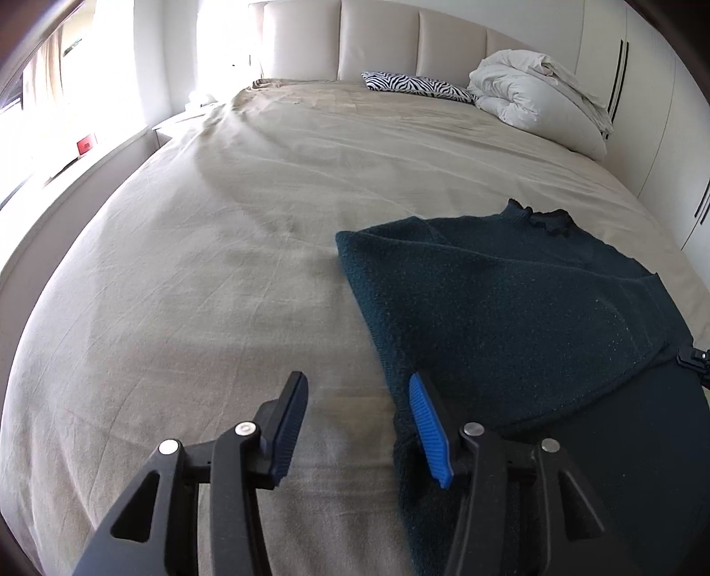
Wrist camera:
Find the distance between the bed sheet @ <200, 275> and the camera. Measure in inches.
Roughly 6.9 in.
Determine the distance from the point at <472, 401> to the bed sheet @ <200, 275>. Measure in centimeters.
Roughly 19.3 cm.
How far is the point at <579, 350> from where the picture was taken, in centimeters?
Roughly 13.7 cm.
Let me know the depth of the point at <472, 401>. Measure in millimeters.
Roughly 118 mm.
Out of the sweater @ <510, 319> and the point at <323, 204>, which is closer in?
The sweater @ <510, 319>.
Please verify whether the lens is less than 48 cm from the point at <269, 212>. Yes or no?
Yes.
